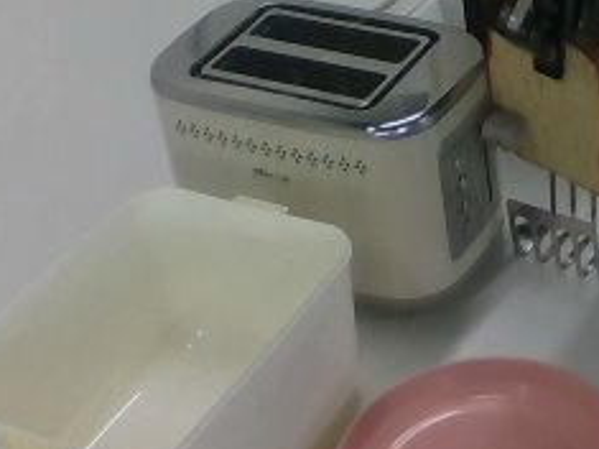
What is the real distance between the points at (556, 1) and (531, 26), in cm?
3.5
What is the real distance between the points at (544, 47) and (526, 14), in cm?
3.9
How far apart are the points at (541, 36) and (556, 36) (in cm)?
4.0
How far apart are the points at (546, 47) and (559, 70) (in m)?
0.061
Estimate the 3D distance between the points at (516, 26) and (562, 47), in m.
0.081
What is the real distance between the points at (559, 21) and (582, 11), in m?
0.033
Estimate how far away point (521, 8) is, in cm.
103.0
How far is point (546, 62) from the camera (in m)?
1.115
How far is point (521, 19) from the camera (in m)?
1.029
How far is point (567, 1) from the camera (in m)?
1.052
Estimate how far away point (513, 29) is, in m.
1.030
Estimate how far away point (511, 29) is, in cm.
103.3
